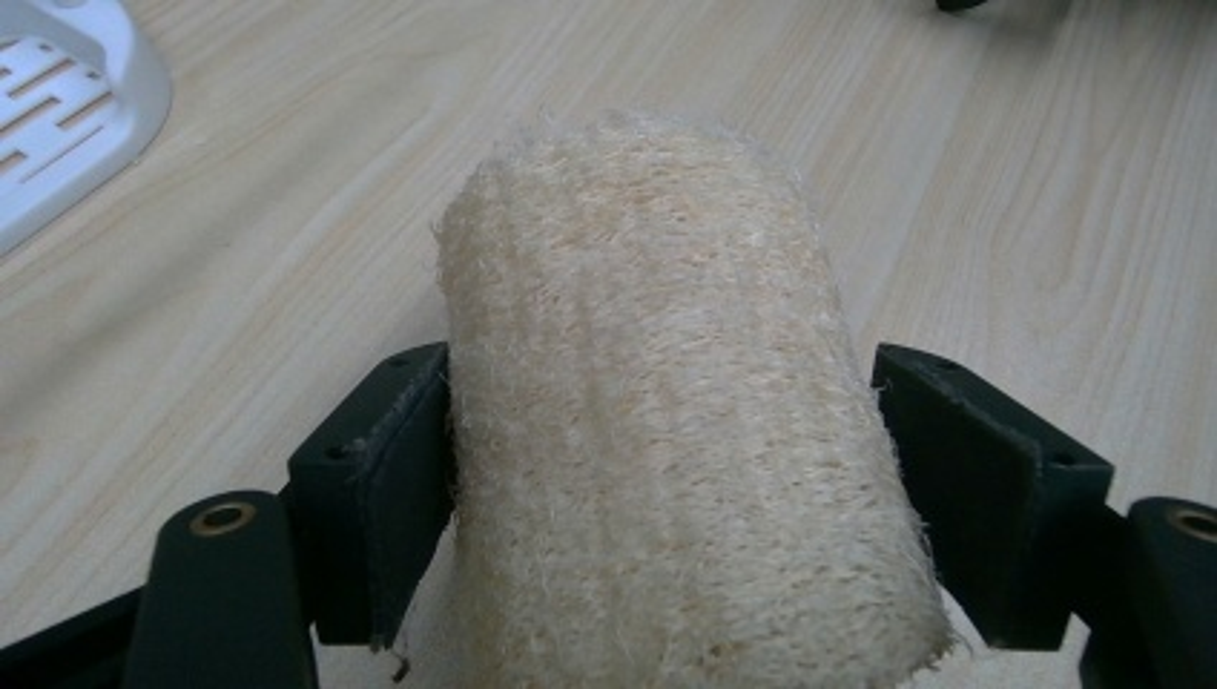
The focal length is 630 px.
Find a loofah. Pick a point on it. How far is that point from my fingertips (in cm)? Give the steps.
Where the fingertips would meet: at (661, 386), depth ~ 11.4 cm
Loofah: at (652, 417), depth ~ 5.8 cm
Forward = object depth - fingertip depth = 5.8 - 11.4 = -5.6 cm
Right of the fingertips ~ -0.5 cm
Down from the fingertips ~ -0.1 cm
Distance = sqrt(forward**2 + right**2 + down**2) = sqrt((-5.6)**2 + (-0.5)**2 + (-0.1)**2) = 5.6 cm
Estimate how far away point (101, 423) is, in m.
0.12
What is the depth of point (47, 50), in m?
0.16
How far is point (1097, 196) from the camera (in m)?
0.17
